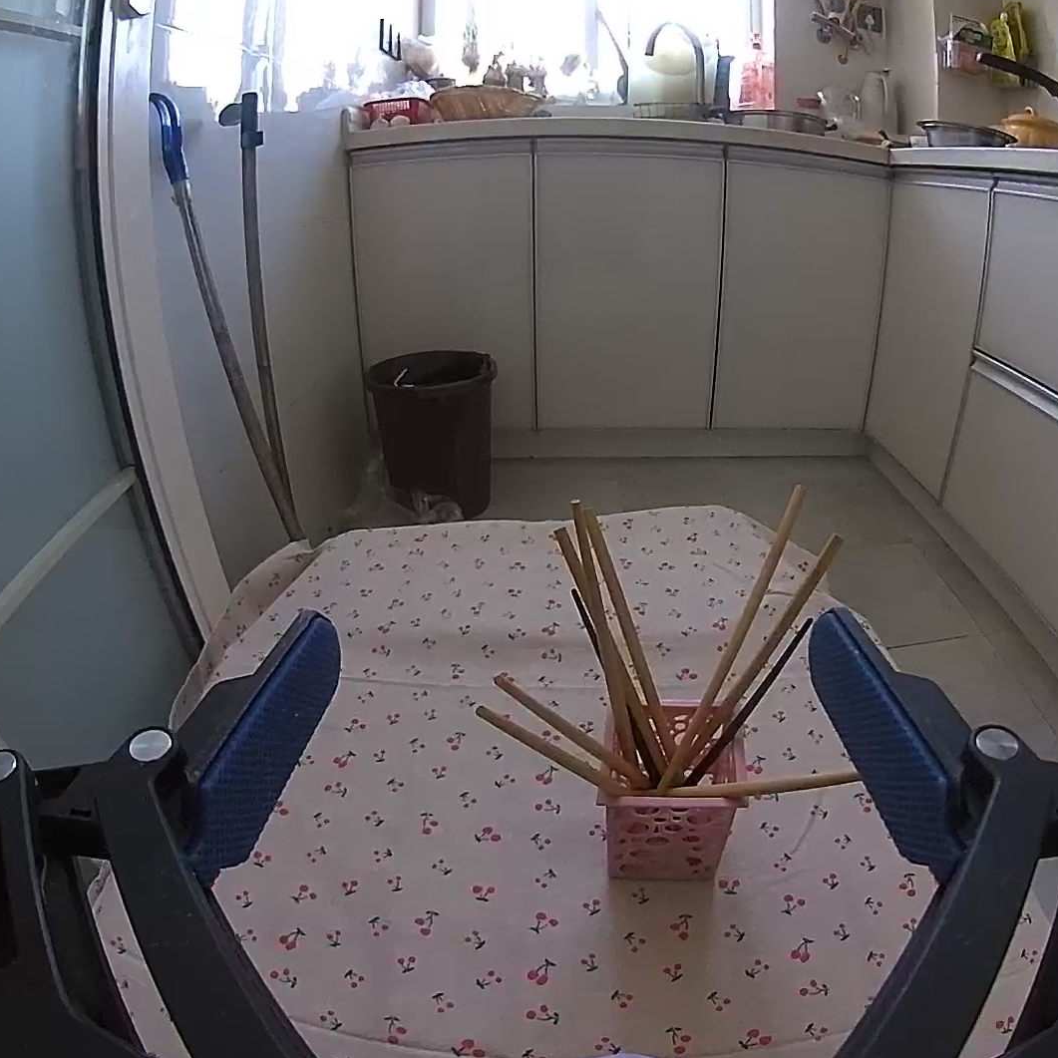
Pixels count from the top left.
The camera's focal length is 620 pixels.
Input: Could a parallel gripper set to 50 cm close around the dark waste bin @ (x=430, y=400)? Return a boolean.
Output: True
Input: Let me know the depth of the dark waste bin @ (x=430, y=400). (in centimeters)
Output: About 106.9 cm
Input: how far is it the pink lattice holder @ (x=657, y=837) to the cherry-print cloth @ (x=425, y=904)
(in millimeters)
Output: About 150 mm
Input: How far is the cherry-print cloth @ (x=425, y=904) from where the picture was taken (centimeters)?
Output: About 29.0 cm
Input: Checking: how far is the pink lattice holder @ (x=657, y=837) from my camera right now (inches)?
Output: About 11.3 in
